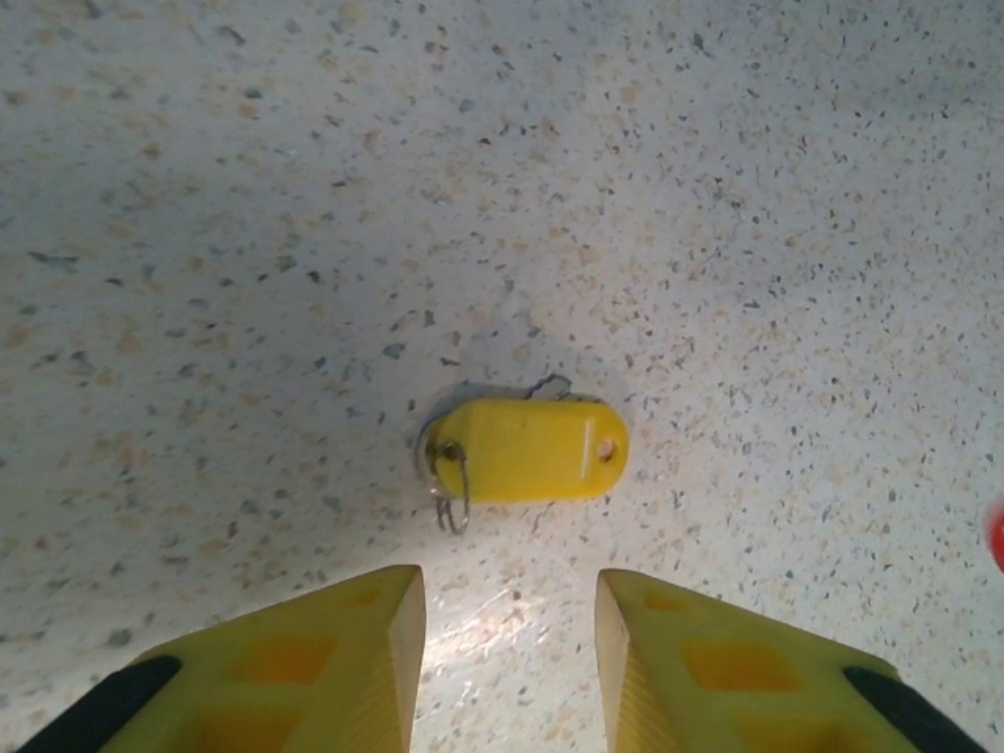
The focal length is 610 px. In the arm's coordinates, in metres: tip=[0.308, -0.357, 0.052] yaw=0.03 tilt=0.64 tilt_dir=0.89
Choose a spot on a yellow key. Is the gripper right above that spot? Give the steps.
Yellow key: at (531, 451)
Spot straight below the gripper: (431, 538)
Offset right in the image ≈ 0.022 m
Offset up in the image ≈ 0.017 m
Image right, in the arm's axes = (cos(yaw), sin(yaw)) = (cos(0.03), sin(0.03)) = (1.000, 0.030)
Image up, in the arm's axes = (-sin(yaw), cos(yaw)) = (-0.030, 1.000)
Move = offset right × image right + offset up × image up = 0.022 × (1.000, 0.030) + 0.017 × (-0.030, 1.000) = (0.021, 0.018) m
New position = tip + move = (0.308, -0.357) + (0.021, 0.018) = (0.329, -0.339) m
Distance to move = √(0.021² + 0.018²) = 0.028 m
Lined up (within 0.02 m)? 0.028 ≥ 0.02, so no
